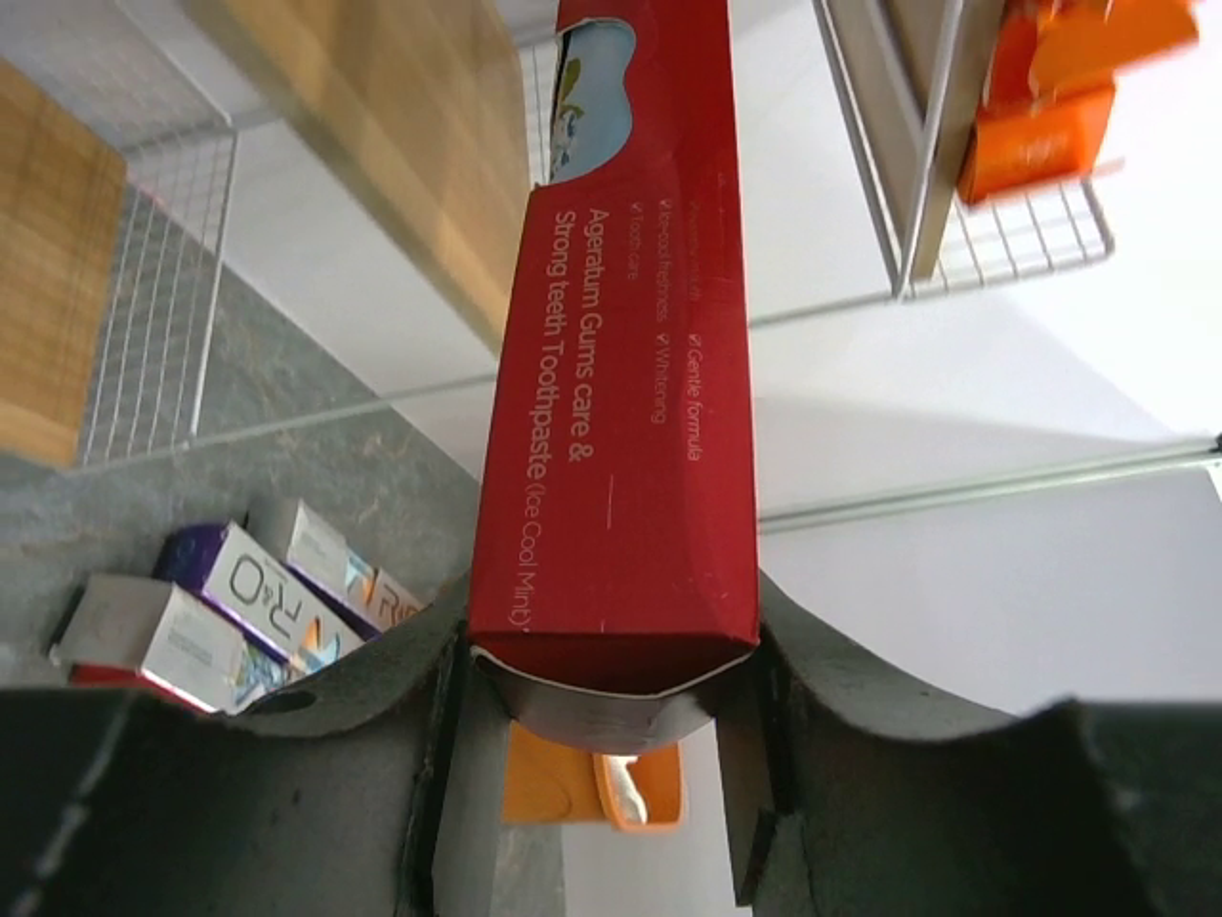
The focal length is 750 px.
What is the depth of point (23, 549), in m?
0.34
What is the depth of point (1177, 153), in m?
0.52
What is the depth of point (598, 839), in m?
0.98
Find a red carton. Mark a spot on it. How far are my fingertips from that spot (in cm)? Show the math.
Where the fingertips would meet: at (613, 555), depth ≈ 14.9 cm
Red carton: at (613, 572), depth ≈ 9.8 cm
Ahead = object depth - fingertip depth = 9.8 - 14.9 = -5.1 cm
Right of the fingertips ≈ 0.1 cm
Down from the fingertips ≈ -0.4 cm
Distance = √(ahead² + right² + down²) = √((-5.1)² + 0.1² + (-0.4)²) = 5.1 cm
